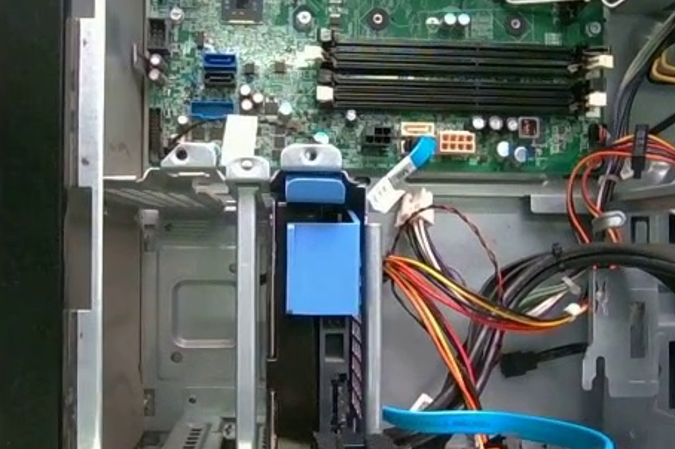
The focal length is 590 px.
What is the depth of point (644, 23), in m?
0.332
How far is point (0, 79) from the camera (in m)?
0.149
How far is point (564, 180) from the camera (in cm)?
32.8
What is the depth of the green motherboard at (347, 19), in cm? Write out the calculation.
Actual size ≈ 24.3 cm
Opposite edges: (149, 18), (601, 21)
Apparent size = √((601 − 149)² + (21 − 18)²) = 452 px
Distance from the camera = focal length × actual size / apparent size = 590 × 24.3 / 452 = 31.7 cm
